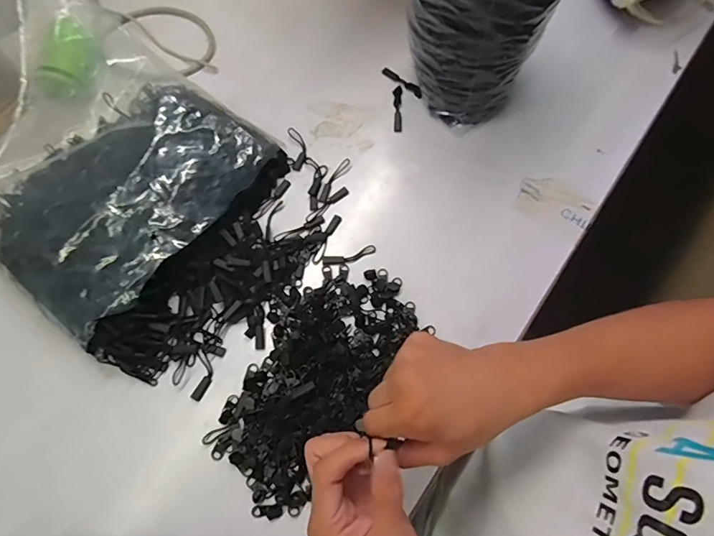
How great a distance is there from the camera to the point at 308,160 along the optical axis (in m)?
0.503

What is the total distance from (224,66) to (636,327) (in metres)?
0.544

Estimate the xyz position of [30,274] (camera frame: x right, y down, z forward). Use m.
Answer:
(-0.306, 0.006, 0.407)

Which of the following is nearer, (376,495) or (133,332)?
(376,495)

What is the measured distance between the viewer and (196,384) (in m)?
0.425

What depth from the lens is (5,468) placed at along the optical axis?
429 millimetres

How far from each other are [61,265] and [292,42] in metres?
0.388

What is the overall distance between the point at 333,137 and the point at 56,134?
0.316 m

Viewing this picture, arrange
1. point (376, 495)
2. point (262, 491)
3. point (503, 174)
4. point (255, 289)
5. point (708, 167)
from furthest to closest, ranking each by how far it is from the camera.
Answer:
1. point (708, 167)
2. point (503, 174)
3. point (255, 289)
4. point (262, 491)
5. point (376, 495)

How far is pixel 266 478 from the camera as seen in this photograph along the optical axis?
1.286 ft

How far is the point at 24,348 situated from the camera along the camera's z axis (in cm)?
45.5

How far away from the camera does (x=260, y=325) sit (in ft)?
1.439

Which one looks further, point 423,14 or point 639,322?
point 423,14

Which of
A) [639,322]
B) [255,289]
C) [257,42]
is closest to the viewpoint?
[639,322]

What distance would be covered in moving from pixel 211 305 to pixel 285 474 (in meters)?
0.180

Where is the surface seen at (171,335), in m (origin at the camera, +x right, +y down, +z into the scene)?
(-0.187, 0.068, 0.435)

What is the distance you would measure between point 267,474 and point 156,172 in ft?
0.989

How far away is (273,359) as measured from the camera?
0.429 metres

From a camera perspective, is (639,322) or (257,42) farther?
(257,42)

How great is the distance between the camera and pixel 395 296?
1.476 ft

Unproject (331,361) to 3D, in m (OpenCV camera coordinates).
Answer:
(-0.024, 0.092, 0.416)

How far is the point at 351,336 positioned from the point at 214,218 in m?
0.180

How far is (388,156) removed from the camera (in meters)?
0.504
